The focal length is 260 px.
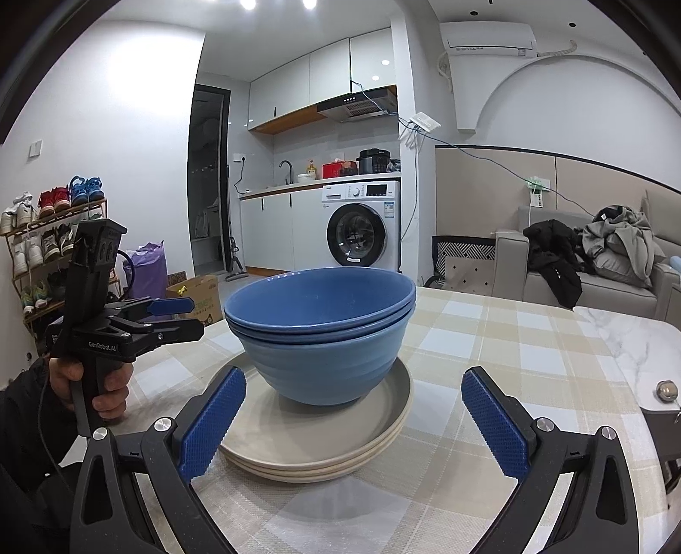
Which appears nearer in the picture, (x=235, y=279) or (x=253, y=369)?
(x=253, y=369)

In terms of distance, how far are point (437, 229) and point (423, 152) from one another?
75.8 centimetres

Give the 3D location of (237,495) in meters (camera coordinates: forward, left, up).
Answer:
(0.143, 0.087, -0.171)

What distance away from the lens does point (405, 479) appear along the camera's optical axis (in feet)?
0.53

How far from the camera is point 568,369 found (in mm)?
256

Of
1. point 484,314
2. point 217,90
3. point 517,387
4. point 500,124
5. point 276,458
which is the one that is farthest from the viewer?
point 217,90

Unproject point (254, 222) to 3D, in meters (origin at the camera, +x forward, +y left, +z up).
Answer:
(2.795, 0.955, 0.609)

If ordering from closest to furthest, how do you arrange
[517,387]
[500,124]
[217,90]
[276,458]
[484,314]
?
[276,458] → [517,387] → [484,314] → [500,124] → [217,90]

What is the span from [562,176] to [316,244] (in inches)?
90.68

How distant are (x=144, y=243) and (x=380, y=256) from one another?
5.832ft

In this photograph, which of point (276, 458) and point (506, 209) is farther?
point (506, 209)

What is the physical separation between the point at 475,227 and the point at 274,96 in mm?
2604

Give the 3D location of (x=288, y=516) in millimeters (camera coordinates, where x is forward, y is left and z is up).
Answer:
(130, 42, -173)

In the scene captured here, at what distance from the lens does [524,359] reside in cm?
30.6

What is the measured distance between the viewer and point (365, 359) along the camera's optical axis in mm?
184

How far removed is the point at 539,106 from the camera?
4.723 ft

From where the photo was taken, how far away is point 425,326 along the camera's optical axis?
0.45 meters

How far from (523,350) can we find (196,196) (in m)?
4.00

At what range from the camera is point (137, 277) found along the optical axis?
1.16 m

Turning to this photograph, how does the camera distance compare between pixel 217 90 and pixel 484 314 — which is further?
pixel 217 90

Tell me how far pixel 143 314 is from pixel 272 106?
306.5cm

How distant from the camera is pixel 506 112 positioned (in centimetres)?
165.0

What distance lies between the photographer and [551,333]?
36.5 cm
